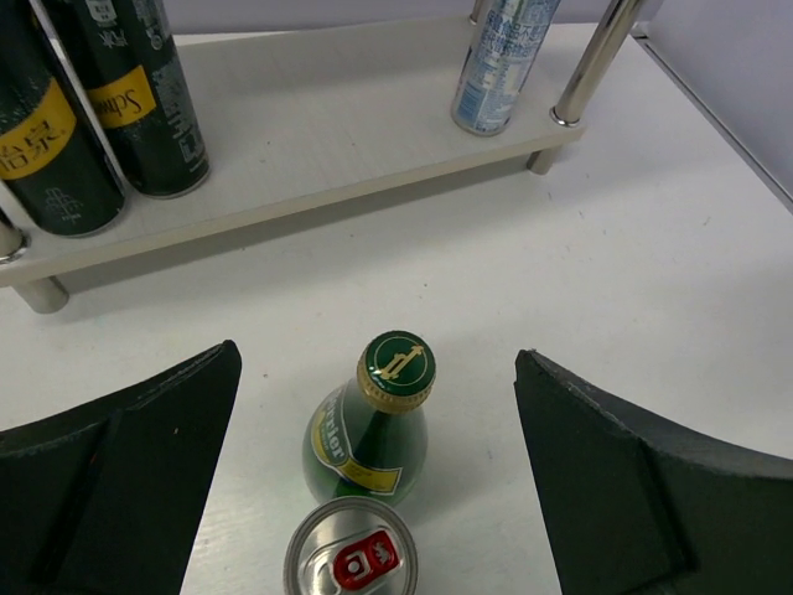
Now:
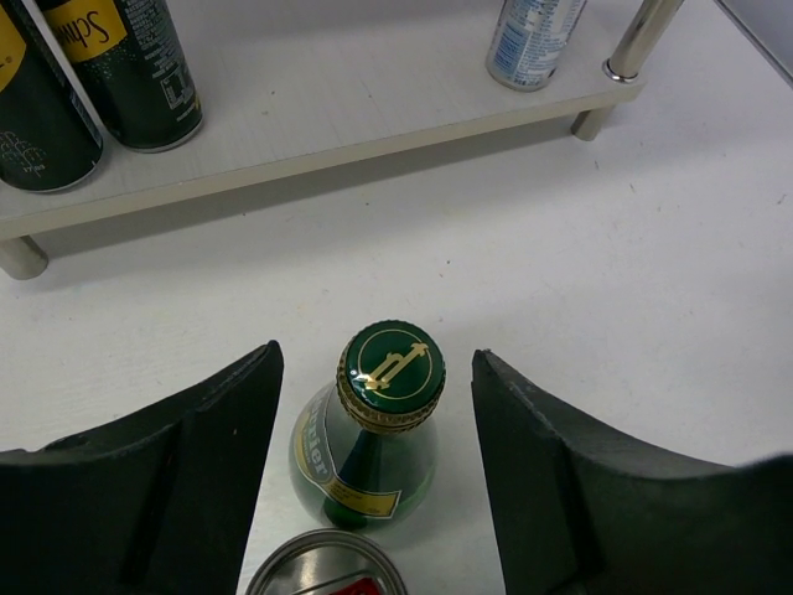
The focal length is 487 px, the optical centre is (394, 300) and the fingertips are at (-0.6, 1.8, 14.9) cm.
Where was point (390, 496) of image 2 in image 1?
[393, 472]
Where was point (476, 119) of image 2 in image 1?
[445, 161]
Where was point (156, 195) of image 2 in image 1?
[172, 235]
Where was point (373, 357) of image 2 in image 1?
[384, 356]
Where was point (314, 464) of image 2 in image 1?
[331, 450]
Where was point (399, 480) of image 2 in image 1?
[400, 458]
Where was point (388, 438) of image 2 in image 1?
[395, 418]
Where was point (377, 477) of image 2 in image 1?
[383, 455]
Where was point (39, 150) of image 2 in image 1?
[77, 202]
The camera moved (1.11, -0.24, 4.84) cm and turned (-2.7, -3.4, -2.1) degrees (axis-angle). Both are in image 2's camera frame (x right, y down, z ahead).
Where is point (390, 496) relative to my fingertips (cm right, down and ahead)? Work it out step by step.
Same point in image 1: (393, 472)
Lens distortion: small
Corrected for the turn = (393, 472) rotated by (2.7, 3.4, 2.1) degrees = (416, 447)
Parallax in y = 447 - 496 = -49 px
Pixels from centre = 447 - 300 = 147 px
Depth = (focal length * move down - pixels from centre * move ahead) / parallax = (487 * (-0.24) - 147 * 4.84) / (-49) = (-116.88 - 711.48) / (-49) = -828.36 / (-49) = 16.9 cm
Right of the camera = (x - centre x) * depth / focal length = (390 - 394) * 16.9 / 487 = -0.1 cm
Down from the camera = (y - centre y) * depth / focal length = (496 - 300) * 16.9 / 487 = 6.8 cm
From the fingertips = (right, down, depth) - fingertips = (-0.1, 6.8, 16.9) - (-0.6, 1.8, 14.9) = (0.5, 5.0, 2.0) cm
Between the fingers? no
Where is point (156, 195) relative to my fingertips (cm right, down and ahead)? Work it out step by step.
Same point in image 1: (172, 235)
Lens distortion: small
Corrected for the turn = (172, 235) rotated by (2.7, 3.4, 2.1) degrees = (207, 206)
Parallax in x = 207 - 156 = 51 px
Pixels from centre = 207 - 394 = -187 px
Depth = (focal length * move right - pixels from centre * move ahead) / parallax = (487 * 1.11 - (-187) * 4.84) / 51 = (540.57 - (-905.08)) / 51 = 1445.65 / 51 = 28.3 cm
Right of the camera = (x - centre x) * depth / focal length = (156 - 394) * 28.3 / 487 = -13.8 cm
Down from the camera = (y - centre y) * depth / focal length = (195 - 300) * 28.3 / 487 = -6.1 cm
From the fingertips = (right, down, depth) - fingertips = (-13.8, -6.1, 28.3) - (-0.6, 1.8, 14.9) = (-13.2, -7.9, 13.4) cm
Between the fingers? no
